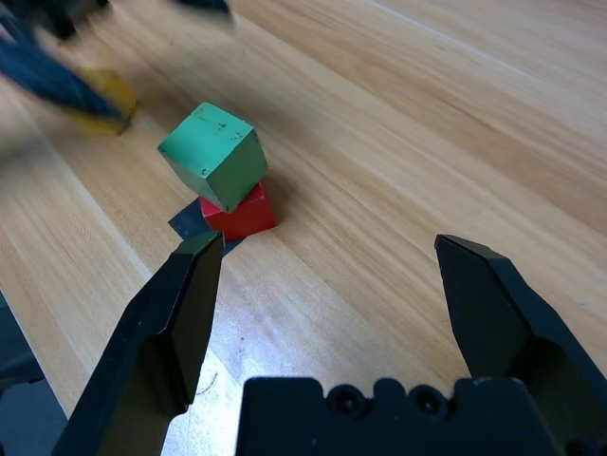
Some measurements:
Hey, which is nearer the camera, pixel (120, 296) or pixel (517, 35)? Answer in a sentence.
Of pixel (517, 35) and pixel (120, 296), the one nearer the lens is pixel (120, 296).
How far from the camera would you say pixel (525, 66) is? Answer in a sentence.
Along the camera's viewing axis, pixel (525, 66) is 281 millimeters out.
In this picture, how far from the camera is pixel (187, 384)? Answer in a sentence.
The z-distance from the camera to pixel (187, 384) is 90 millimeters.
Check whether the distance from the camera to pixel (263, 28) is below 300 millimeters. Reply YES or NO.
NO
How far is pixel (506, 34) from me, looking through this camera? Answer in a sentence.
From where the picture was taken, pixel (506, 34) is about 301 millimeters away.
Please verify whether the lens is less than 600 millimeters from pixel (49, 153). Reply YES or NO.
YES
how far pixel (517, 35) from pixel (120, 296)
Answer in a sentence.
The real-world distance between pixel (517, 35) and pixel (120, 296) is approximately 362 millimeters.
